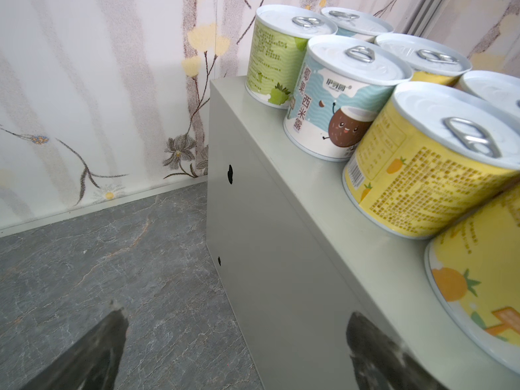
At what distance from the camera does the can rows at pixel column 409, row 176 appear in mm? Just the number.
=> 120
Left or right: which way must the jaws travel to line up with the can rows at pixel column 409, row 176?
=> right
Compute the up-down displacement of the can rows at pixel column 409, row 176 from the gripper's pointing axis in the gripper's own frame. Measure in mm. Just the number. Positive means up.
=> 41
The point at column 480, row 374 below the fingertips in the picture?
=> yes
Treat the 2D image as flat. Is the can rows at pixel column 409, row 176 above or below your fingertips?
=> above
